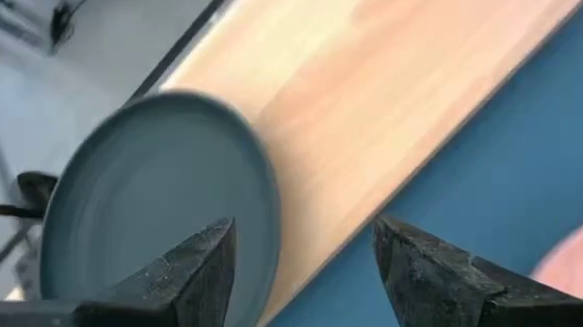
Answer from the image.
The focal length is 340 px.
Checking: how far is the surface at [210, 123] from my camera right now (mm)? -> The estimated depth of the surface at [210, 123] from the camera is 234 mm.
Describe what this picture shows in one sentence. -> A blurry, tilted close-up shows a dark grey round plate on a light wooden surface beside a blue area, with black gripper fingers at the bottom and a bit of something pink at the right edge.
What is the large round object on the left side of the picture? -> A dark grey plate
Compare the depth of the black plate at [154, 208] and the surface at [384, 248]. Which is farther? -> Ranking the black plate at [154, 208] and the surface at [384, 248] by depth, the farther comes out as the black plate at [154, 208].
